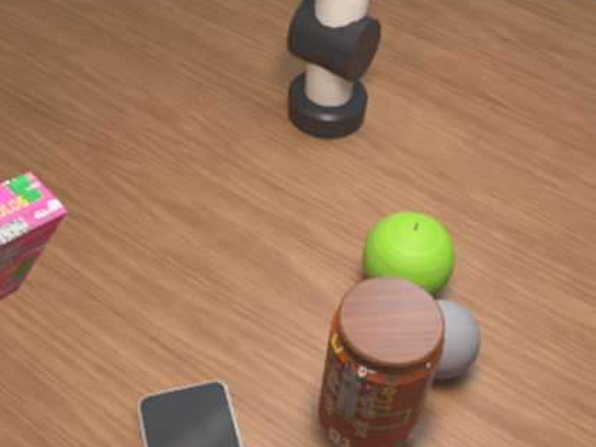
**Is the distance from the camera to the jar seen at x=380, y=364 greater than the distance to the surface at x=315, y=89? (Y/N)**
N.

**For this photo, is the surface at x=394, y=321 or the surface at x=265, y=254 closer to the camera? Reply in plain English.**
The surface at x=394, y=321 is nearer the lens.

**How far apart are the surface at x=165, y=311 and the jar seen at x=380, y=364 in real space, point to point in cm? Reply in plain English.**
roughly 25.6 cm

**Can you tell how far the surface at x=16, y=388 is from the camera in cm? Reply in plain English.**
Roughly 65.8 cm.

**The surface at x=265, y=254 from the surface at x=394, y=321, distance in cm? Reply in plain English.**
Close to 24.1 cm.

